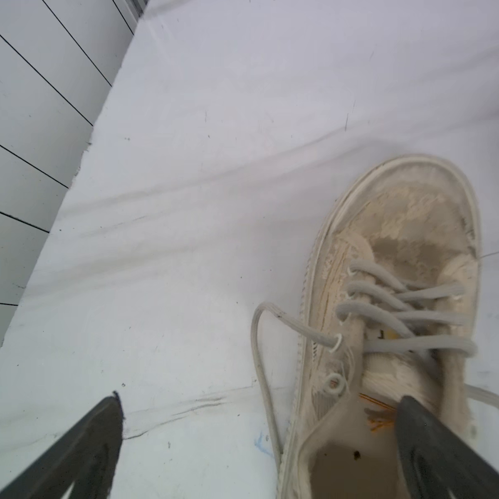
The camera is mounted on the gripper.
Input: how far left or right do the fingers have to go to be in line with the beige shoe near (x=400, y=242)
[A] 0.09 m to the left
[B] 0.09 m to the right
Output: B
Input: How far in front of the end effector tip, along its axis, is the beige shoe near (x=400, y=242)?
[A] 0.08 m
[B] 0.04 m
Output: A
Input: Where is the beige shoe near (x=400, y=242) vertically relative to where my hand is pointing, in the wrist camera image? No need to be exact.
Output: 0.02 m up
